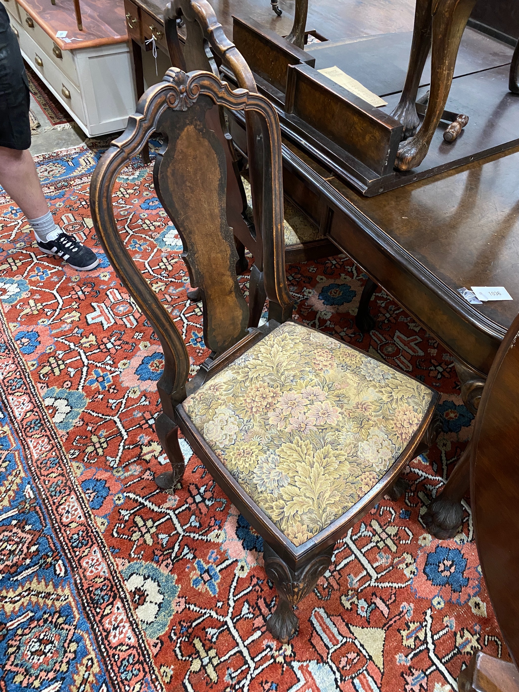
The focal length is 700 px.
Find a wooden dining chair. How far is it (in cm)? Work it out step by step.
Pixel: (268, 375)
Opposite edges: (152, 88), (331, 558)
Size in pixels = sqrt((331 - 152)**2 + (558 - 88)**2) = 503 px
Real size ~ 95.9 cm
Depth = focal length * real size / size in pixels = 700 * 95.9 / 503 = 133.5 cm
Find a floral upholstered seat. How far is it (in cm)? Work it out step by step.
Pixel: (306, 425)
Opposite edges: (196, 427), (421, 421)
Size in pixels = sqrt((421 - 196)**2 + (427 - 421)**2) = 225 px
Real size ~ 44.0 cm
Depth = focal length * real size / size in pixels = 700 * 44.0 / 225 = 136.9 cm
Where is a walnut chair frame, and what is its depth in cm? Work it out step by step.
Pixel: (219, 296)
Opposite edges: (164, 76), (293, 632)
Size in pixels = sqrt((293 - 164)**2 + (632 - 76)**2) = 571 px
Real size ~ 104.5 cm
Depth = focal length * real size / size in pixels = 700 * 104.5 / 571 = 128.1 cm
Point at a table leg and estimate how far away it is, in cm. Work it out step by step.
Pixel: (460, 477)
Opposite edges: (442, 539), (474, 371)
Size in pixels = sqrt((474 - 442)**2 + (539 - 371)**2) = 171 px
Real size ~ 37.8 cm
Depth = focal length * real size / size in pixels = 700 * 37.8 / 171 = 154.7 cm
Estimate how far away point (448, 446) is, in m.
1.805
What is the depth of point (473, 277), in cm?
129.9
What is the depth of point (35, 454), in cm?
173.2
